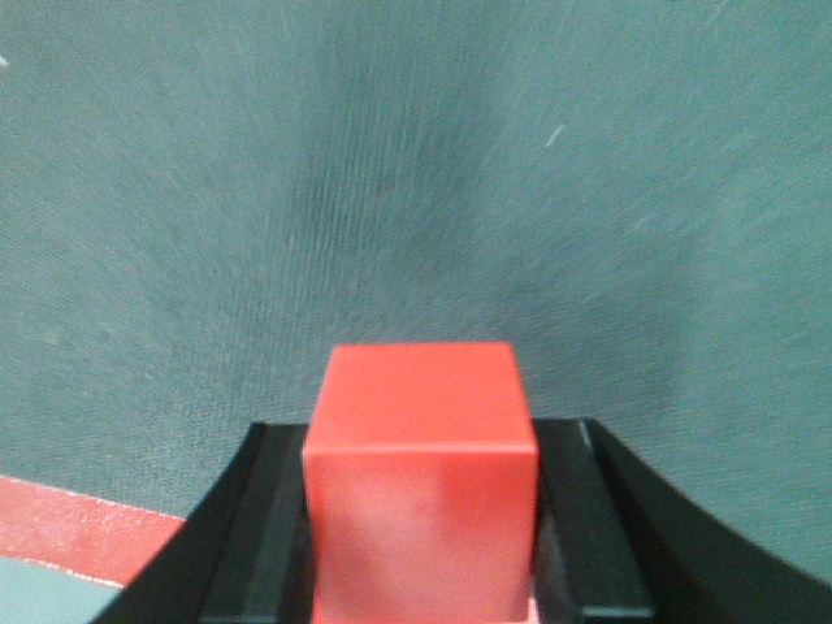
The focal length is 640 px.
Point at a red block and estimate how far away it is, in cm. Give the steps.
Position in the image: (420, 449)
Edges: (306, 483), (536, 483)
Apparent size = 536 - 306 = 230 px
Real size ~ 3.2 cm
Distance from the camera = focal length * real size / apparent size = 640 * 3.2 / 230 = 8.9 cm
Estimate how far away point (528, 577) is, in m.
0.100
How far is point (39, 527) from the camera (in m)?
0.227
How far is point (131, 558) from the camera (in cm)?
22.0
